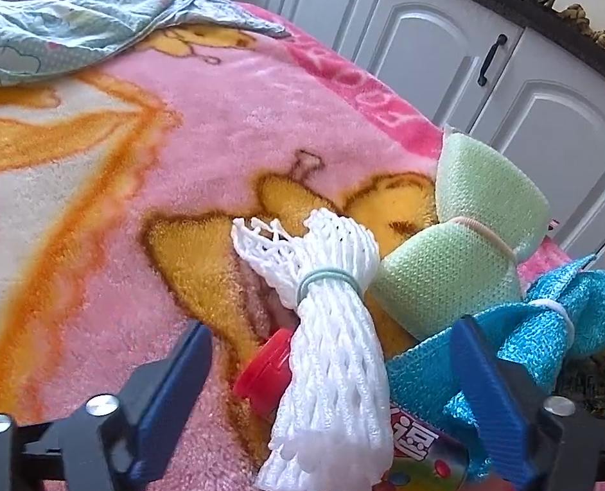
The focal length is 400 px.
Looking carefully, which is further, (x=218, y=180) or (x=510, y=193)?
(x=218, y=180)

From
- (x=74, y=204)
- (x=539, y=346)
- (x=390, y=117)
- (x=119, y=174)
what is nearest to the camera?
(x=539, y=346)

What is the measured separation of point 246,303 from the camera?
180 millimetres

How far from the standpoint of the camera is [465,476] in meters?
0.119

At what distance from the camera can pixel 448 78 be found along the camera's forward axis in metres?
0.806

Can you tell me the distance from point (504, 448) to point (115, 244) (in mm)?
180

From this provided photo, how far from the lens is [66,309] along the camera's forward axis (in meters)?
0.149

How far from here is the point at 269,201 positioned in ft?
0.766

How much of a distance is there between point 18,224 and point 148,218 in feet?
0.243

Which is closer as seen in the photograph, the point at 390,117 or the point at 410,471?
the point at 410,471

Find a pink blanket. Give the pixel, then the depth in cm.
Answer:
(69, 220), 18.0 cm

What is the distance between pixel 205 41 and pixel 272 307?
340 mm

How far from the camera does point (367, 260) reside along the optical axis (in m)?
0.160

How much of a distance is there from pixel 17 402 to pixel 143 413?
0.297 ft

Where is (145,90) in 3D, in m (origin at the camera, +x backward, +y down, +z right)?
(-0.284, -0.123, -0.128)

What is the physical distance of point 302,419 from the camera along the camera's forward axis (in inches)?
3.37

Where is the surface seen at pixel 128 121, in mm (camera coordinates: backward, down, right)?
(-250, -86, -124)

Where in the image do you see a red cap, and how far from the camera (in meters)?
(265, 374), 0.132 meters

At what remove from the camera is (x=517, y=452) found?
65 millimetres
